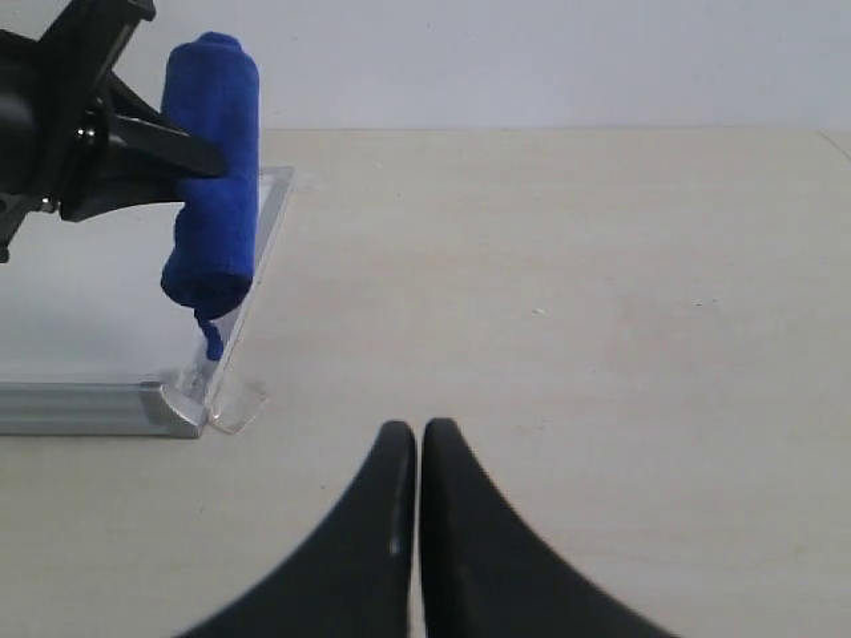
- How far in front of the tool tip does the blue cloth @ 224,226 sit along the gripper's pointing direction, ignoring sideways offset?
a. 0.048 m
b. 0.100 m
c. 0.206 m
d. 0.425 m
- c
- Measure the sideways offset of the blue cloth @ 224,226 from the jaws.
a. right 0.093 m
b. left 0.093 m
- b
